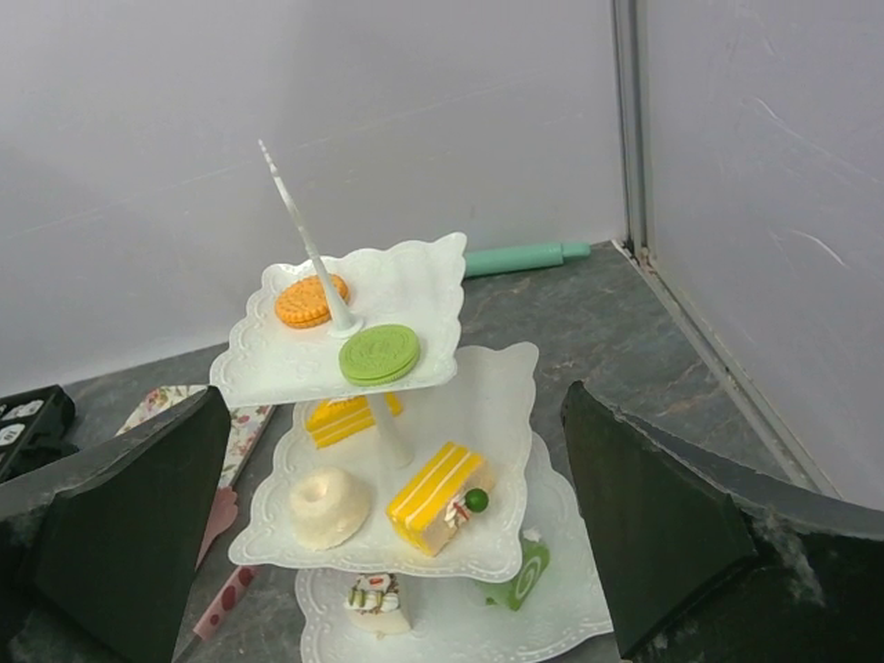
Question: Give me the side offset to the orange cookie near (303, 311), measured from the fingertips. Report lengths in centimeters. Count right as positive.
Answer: -5.9

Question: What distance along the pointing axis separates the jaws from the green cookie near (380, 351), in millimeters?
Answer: 115

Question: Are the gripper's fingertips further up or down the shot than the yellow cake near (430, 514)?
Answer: up

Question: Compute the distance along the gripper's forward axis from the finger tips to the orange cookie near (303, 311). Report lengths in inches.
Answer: 6.5

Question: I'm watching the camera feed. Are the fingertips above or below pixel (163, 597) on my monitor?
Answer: above

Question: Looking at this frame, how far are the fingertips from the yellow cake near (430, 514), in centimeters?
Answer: 22.4

